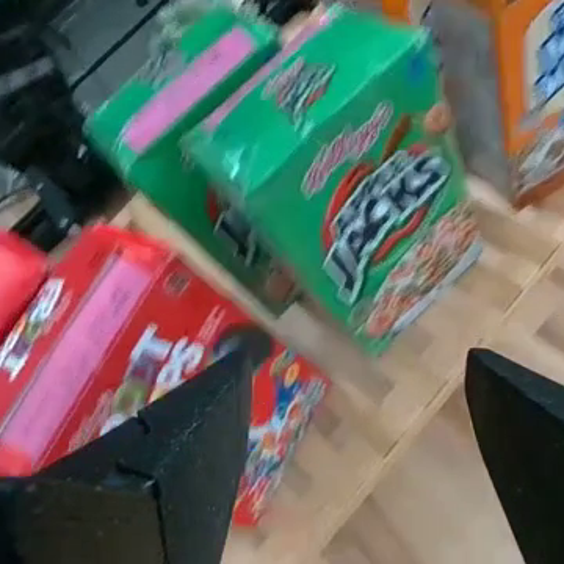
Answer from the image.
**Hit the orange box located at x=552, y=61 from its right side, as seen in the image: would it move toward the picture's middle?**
Yes.

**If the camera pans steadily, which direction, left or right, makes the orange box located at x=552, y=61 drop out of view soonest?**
Left.

